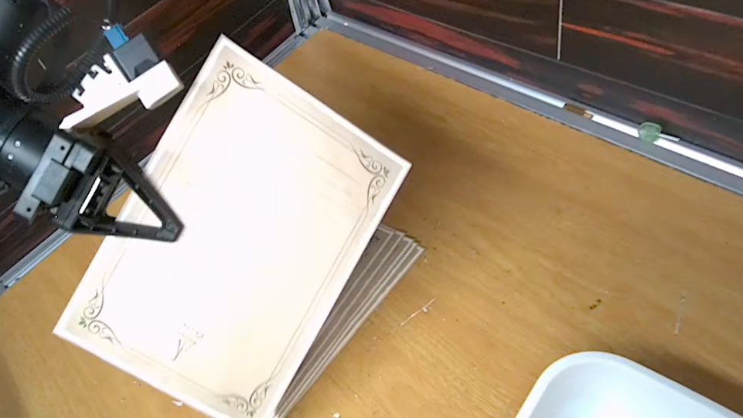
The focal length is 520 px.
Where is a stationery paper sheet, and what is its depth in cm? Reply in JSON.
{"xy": [206, 310], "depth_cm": 42.8}
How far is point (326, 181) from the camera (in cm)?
43.4
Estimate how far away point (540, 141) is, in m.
0.62
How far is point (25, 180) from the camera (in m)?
0.36
